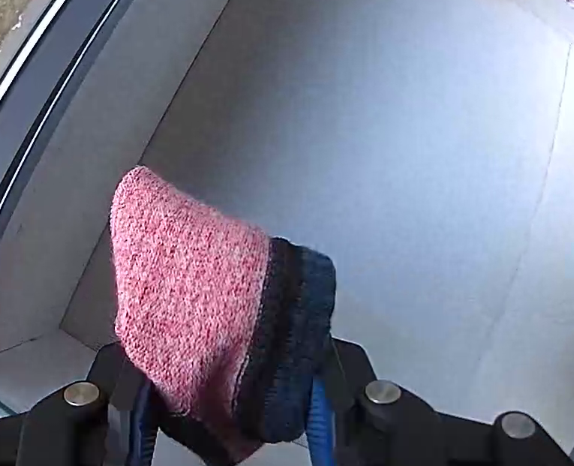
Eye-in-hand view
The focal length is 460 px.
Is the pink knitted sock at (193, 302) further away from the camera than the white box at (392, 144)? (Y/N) N.
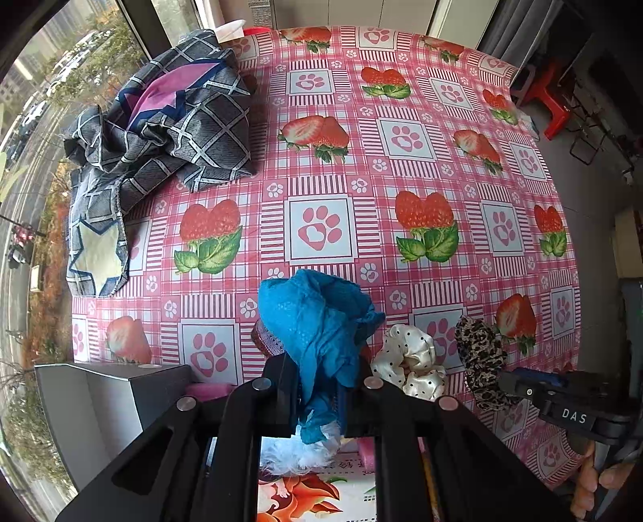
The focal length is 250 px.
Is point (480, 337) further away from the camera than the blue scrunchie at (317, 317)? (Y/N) Y.
